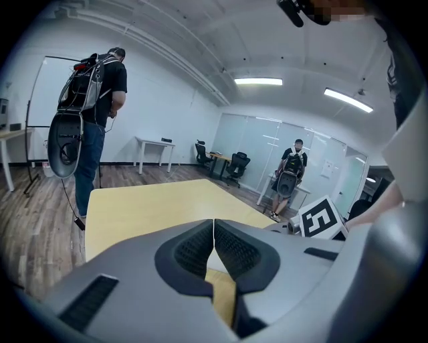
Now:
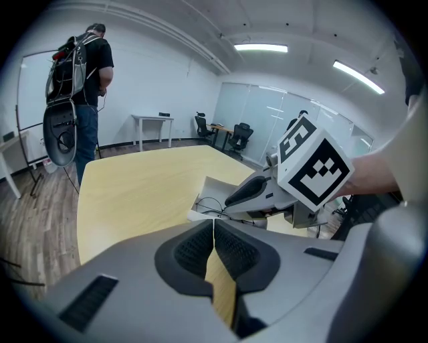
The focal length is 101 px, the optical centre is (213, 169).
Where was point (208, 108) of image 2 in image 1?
[209, 136]
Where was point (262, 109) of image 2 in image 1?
[258, 138]
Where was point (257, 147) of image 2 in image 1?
[254, 174]
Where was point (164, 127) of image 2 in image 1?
[165, 152]
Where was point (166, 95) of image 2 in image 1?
[170, 122]
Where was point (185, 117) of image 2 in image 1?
[186, 144]
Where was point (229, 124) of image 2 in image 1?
[227, 152]
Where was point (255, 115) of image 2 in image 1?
[252, 144]
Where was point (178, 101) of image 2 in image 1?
[181, 128]
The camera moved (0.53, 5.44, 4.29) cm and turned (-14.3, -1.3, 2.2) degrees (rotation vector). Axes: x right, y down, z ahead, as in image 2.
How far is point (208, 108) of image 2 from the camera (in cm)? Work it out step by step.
In image 1: (209, 136)
Lens distortion: too large to triangulate
Depth by eye ~ 361.0 cm
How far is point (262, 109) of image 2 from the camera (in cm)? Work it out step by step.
In image 1: (258, 138)
Lens distortion: too large to triangulate
Depth by eye ~ 283.2 cm
